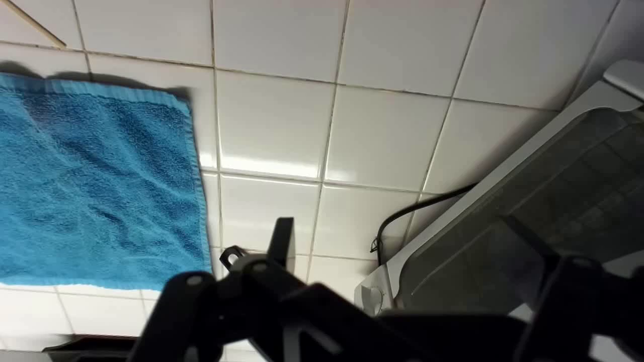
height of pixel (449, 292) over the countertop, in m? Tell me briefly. Pixel (449, 292) is 0.106 metres above the countertop.
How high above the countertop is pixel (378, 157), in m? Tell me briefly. Relative to the countertop, the height of pixel (378, 157) is 0.000 metres.
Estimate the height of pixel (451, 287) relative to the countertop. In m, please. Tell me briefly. Relative to the countertop, the height of pixel (451, 287) is 0.102 metres.
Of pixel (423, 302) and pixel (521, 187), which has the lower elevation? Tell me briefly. The one that's lower is pixel (521, 187).
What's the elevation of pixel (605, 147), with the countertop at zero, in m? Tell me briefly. Measured up from the countertop, pixel (605, 147) is at 0.068 metres.
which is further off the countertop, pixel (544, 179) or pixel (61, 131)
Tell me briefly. Of pixel (544, 179) and pixel (61, 131), pixel (544, 179) is higher.
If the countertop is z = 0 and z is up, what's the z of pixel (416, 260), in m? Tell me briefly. Measured up from the countertop, pixel (416, 260) is at 0.050 metres.
